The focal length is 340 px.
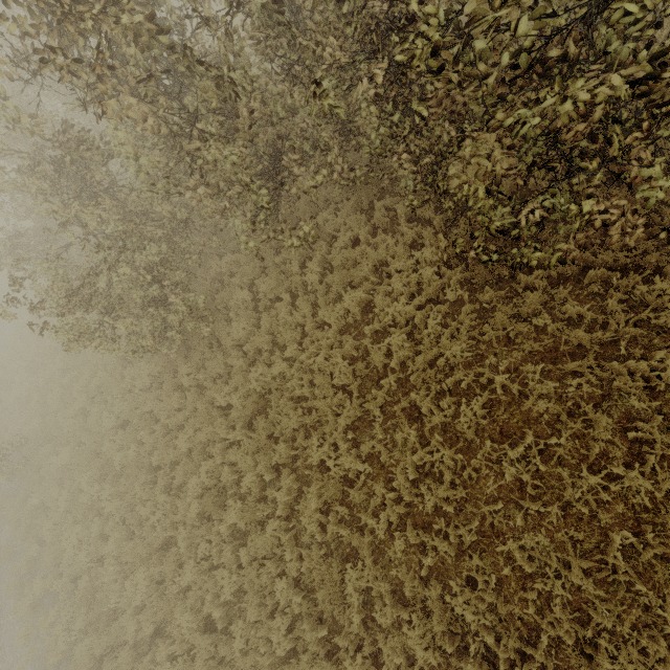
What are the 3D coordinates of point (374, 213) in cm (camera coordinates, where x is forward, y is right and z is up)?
(794, 93, 289)

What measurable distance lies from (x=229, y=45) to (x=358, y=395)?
6344 millimetres

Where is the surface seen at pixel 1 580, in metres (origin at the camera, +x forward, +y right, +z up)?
(11.86, -11.80, -8.69)

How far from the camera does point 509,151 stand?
3.70m

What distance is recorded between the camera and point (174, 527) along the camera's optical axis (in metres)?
8.80

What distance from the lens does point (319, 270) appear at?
8617 millimetres

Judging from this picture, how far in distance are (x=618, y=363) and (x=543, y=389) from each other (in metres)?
1.06

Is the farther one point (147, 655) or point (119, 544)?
point (119, 544)

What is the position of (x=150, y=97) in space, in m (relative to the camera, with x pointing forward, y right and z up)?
(5.68, -3.13, 4.02)

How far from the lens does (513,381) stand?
595 cm

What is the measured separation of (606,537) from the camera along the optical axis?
4781 mm

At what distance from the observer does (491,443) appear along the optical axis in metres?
5.53

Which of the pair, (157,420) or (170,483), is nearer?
(170,483)

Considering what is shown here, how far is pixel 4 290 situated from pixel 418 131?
28.5m

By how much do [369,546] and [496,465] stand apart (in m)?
2.81

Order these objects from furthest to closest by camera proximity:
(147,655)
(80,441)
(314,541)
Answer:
(80,441) → (147,655) → (314,541)

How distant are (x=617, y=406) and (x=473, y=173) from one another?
13.8 feet

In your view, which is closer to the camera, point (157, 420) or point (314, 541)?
point (314, 541)

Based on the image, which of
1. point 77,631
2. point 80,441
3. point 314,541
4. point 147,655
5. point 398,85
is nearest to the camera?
point 398,85

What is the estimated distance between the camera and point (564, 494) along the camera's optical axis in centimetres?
492

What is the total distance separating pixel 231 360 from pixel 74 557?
809 centimetres

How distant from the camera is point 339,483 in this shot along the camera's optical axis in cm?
698

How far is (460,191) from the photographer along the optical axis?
658cm
